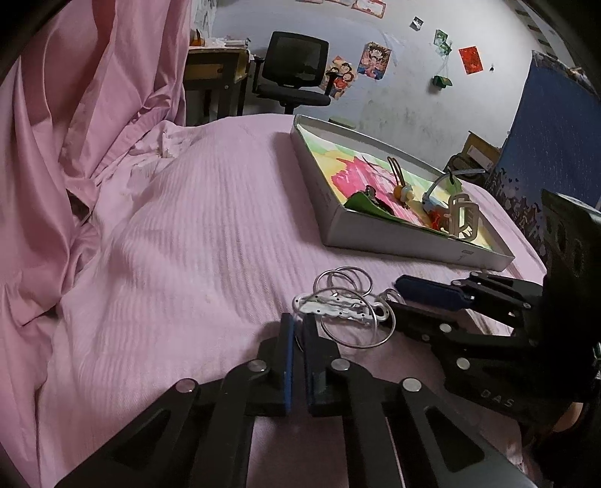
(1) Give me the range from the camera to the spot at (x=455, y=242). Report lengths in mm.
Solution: approximately 177 mm
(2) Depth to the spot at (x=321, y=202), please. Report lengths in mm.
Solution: approximately 174 mm
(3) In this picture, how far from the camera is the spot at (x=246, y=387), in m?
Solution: approximately 0.065 m
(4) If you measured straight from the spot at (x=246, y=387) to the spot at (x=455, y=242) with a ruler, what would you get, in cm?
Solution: approximately 20.6 cm
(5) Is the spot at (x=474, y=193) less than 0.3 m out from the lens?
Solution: nope
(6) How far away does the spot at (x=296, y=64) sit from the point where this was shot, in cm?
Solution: approximately 124.8 cm
